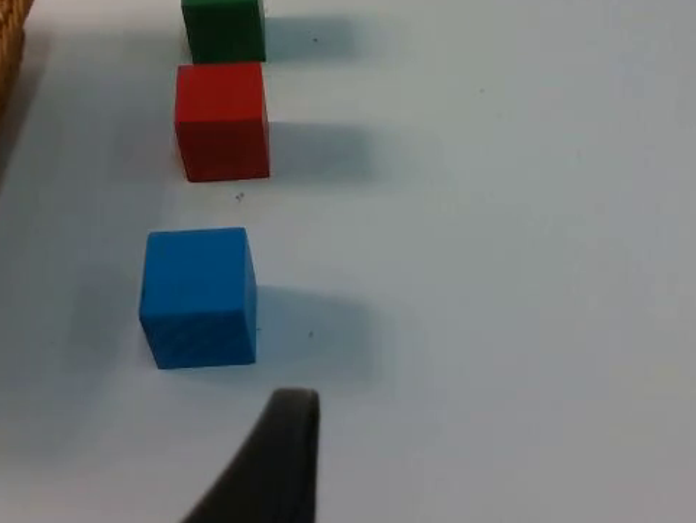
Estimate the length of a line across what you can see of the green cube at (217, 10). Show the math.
Real span ≈ 5.2 cm
Endpoints: (183, 13), (263, 8)
Span in the image = sqrt((263 - 183)^2 + (13 - 8)^2) = 80 px
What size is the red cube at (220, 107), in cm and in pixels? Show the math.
Real span ≈ 7.0 cm
Endpoints: (218, 63), (224, 181)
Span in the image = sqrt((224 - 218)^2 + (181 - 63)^2) = 118 px
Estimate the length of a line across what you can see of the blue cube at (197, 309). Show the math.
Real span ≈ 6.9 cm
Endpoints: (193, 230), (201, 366)
Span in the image = sqrt((201 - 193)^2 + (366 - 230)^2) = 136 px
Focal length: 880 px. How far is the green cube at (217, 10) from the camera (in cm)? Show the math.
Depth = focal length * real span / span in the image = 880 * 5.2 / 80 = 57.2 cm
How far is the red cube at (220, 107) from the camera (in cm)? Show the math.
Depth = focal length * real span / span in the image = 880 * 7.0 / 118 = 52.2 cm
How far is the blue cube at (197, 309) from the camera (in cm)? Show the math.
Depth = focal length * real span / span in the image = 880 * 6.9 / 136 = 44.6 cm
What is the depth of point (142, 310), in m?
0.414
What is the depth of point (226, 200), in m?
0.527
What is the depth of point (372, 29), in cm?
63.6
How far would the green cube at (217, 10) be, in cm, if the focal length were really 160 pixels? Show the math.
Depth = focal length * real span / span in the image = 160 * 5.2 / 80 = 10.4 cm
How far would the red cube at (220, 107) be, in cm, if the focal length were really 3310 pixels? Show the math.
Depth = focal length * real span / span in the image = 3310 * 7.0 / 118 = 196.4 cm
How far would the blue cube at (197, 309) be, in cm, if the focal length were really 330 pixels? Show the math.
Depth = focal length * real span / span in the image = 330 * 6.9 / 136 = 16.7 cm
